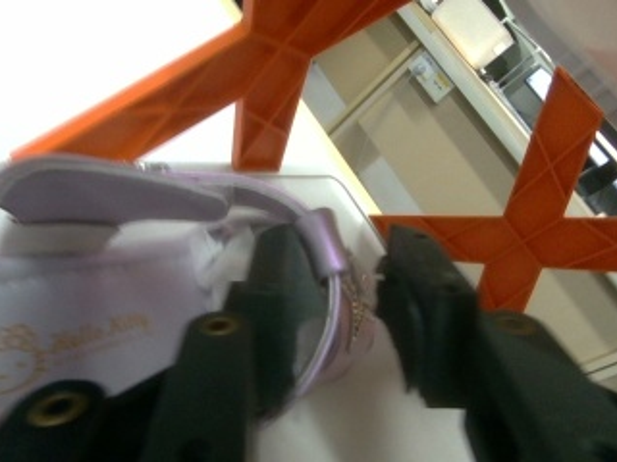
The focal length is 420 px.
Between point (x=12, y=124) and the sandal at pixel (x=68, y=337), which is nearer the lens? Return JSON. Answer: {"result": "sandal at pixel (x=68, y=337)"}
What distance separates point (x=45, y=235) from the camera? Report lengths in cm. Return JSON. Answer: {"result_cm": 10.7}
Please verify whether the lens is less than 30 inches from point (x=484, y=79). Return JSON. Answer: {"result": false}
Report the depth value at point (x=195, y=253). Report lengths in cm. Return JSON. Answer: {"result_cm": 17.2}
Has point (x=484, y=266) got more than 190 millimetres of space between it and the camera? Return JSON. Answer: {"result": true}
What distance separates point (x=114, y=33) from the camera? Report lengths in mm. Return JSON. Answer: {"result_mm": 245}
